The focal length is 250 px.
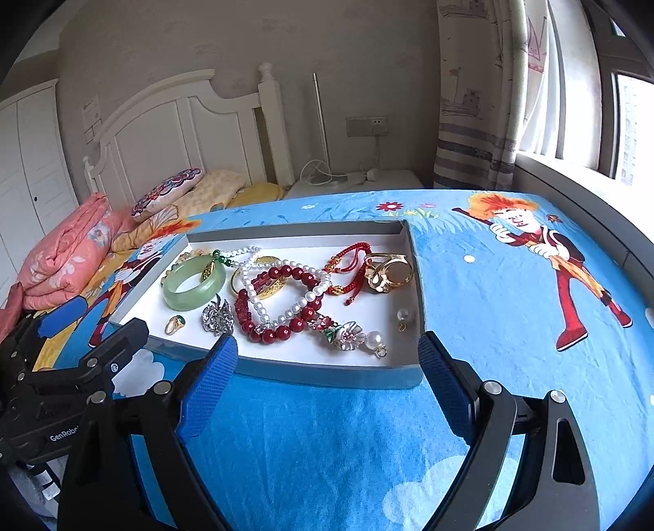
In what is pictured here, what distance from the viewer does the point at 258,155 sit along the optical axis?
1012mm

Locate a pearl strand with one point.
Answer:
[285, 281]

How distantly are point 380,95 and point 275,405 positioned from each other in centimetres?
109.4

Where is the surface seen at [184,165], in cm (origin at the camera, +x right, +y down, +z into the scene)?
(-73.2, -53.1, 105.2)

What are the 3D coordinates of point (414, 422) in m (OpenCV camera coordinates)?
(0.051, 0.092, 0.125)

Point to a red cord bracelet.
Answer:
(350, 266)

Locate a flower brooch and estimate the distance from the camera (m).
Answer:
(347, 333), 0.168 m

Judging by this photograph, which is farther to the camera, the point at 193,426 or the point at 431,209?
the point at 431,209

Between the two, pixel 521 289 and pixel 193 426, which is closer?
pixel 193 426

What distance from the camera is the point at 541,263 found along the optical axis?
21.2 cm

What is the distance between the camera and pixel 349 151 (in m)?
1.002

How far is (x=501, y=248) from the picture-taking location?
0.805 ft

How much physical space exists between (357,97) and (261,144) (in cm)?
46.3

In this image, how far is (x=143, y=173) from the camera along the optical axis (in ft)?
3.546

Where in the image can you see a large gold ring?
(388,267)

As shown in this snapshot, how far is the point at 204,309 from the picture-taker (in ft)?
0.689

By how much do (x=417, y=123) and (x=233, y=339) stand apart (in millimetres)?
1103

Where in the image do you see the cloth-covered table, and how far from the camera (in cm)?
(327,449), 12.0 cm

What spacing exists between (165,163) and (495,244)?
1429 millimetres

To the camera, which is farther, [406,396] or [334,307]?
[334,307]

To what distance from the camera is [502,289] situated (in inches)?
7.70

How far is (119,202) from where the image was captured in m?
1.205

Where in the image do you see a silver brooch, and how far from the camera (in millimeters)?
(218, 317), 202 millimeters
